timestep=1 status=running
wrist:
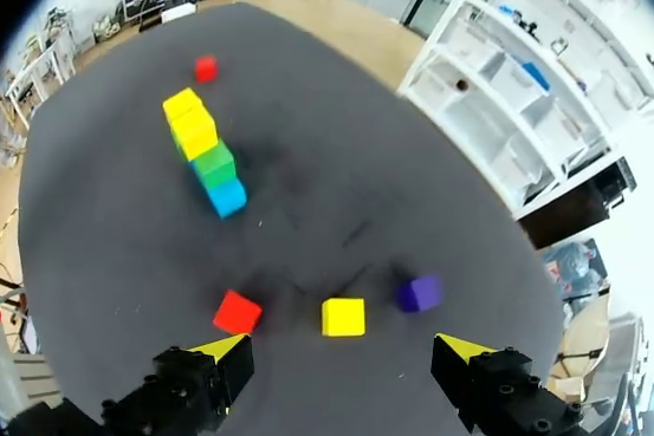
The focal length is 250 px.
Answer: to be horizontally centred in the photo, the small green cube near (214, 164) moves right.
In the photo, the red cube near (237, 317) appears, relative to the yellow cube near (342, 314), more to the left.
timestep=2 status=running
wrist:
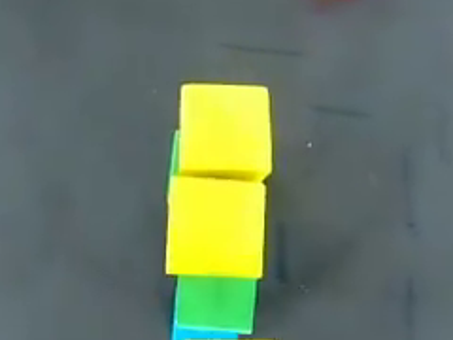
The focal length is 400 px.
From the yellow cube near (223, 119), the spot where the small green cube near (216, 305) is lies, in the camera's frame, 0.4 cm to the left, 6.4 cm down and 2.2 cm forward.
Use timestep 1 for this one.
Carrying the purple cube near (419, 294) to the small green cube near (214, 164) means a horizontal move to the left in the frame.
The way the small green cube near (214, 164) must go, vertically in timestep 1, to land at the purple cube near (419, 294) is down.
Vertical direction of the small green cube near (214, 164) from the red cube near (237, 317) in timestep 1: up
